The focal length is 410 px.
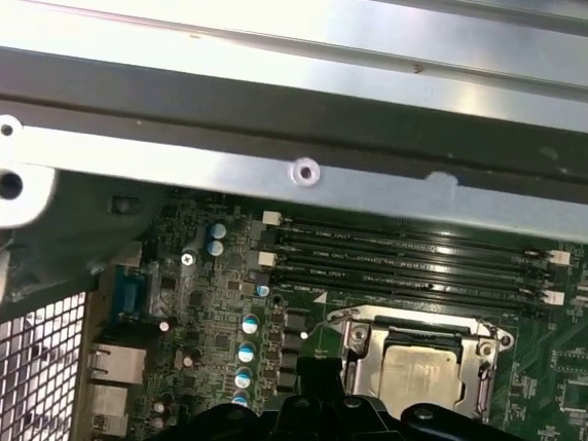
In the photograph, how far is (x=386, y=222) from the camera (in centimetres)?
21.8

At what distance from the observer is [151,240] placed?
21.3cm

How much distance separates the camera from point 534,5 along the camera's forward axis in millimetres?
243

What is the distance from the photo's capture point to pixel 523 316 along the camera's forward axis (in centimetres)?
21.9

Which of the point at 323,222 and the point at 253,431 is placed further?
the point at 323,222

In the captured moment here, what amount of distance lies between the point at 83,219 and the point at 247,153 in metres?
0.070

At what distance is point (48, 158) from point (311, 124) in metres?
0.044

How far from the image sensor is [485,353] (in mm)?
217

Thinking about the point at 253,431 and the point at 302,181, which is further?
the point at 253,431

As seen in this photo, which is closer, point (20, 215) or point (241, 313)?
point (20, 215)

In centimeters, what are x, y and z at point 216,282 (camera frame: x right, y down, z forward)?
(-4.1, 3.3, 21.7)

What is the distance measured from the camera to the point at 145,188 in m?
0.150

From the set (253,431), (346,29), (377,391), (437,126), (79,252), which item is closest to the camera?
(437,126)

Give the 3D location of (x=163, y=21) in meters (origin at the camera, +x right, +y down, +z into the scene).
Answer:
(-0.077, -0.118, 0.237)

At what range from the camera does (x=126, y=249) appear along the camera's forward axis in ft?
0.623

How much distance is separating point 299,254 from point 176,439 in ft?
0.423

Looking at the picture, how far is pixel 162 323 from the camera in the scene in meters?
0.204

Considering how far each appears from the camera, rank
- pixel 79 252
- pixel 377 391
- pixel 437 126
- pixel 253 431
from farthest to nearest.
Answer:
pixel 377 391 > pixel 79 252 > pixel 253 431 > pixel 437 126

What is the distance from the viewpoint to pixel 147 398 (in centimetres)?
21.4

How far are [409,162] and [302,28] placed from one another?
0.661ft

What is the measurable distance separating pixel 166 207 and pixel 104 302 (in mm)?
56

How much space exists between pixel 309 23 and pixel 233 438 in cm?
22.2

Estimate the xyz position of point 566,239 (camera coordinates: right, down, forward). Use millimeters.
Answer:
(47, 3, 71)
